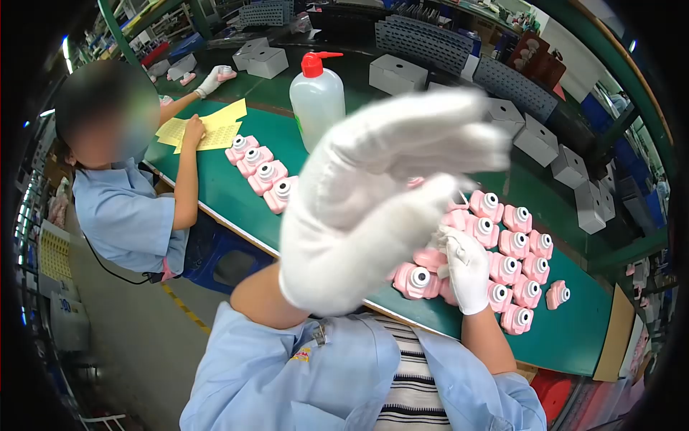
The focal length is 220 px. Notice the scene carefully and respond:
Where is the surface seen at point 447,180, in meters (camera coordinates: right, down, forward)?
(0.030, -0.014, 0.062)

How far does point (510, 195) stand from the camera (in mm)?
443

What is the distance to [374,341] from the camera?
23.8 cm

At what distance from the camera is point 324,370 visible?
0.619ft

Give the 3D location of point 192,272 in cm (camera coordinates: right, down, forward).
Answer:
(-58.6, 17.6, 66.0)

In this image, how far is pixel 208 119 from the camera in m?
0.520

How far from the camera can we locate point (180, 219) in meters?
0.379

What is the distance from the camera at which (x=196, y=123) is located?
46.9cm

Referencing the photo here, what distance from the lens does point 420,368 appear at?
0.205 meters

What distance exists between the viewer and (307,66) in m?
0.273

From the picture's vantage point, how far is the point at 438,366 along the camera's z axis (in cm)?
19.8
